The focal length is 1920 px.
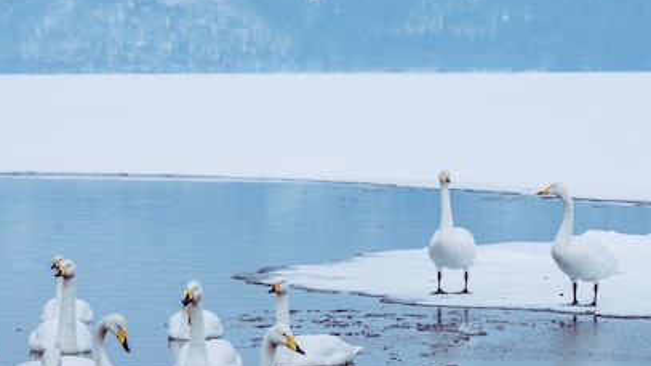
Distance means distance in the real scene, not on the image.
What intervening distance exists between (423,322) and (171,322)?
3.00 m

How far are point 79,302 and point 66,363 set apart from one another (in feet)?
12.2

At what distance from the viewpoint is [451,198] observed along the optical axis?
3912cm

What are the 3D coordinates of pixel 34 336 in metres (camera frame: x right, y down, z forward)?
(-2.81, 1.48, 18.52)

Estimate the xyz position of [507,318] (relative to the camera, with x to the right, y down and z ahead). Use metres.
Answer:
(2.01, 1.50, 21.12)

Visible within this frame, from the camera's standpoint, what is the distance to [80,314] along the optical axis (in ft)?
66.4

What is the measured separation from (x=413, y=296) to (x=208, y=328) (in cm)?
439

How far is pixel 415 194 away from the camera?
40.7 meters

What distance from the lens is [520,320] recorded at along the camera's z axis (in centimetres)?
2101

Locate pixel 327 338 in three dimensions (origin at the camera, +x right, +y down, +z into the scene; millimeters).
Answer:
(15, 1435, 17704)

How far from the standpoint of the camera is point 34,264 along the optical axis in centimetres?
2633

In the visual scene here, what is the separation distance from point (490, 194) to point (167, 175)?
9881 millimetres

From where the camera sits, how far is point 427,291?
76.5ft

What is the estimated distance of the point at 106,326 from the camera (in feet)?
52.8

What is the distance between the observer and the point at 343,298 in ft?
75.0

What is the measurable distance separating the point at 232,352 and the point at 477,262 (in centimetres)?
907

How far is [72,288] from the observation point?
59.0ft

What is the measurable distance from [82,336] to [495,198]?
70.2 feet
